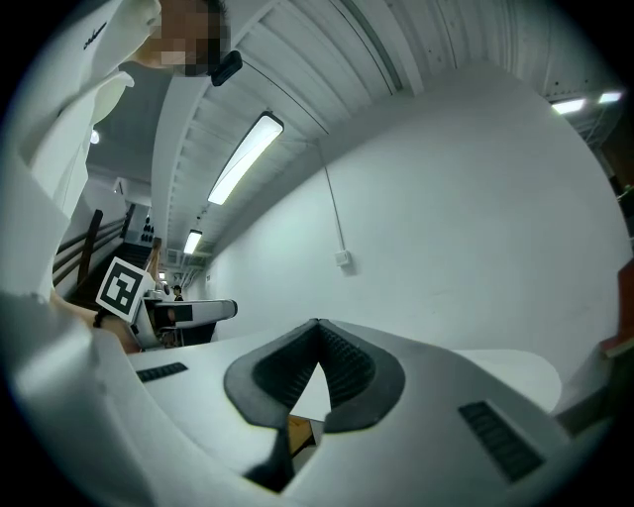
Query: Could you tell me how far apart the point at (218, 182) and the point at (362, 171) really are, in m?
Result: 1.348m
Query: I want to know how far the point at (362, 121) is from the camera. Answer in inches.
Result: 42.2in
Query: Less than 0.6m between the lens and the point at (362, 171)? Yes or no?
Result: No
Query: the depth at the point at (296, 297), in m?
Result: 1.224m
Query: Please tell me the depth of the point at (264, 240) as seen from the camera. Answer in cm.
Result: 173.0cm
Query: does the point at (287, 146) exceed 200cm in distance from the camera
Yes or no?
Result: No
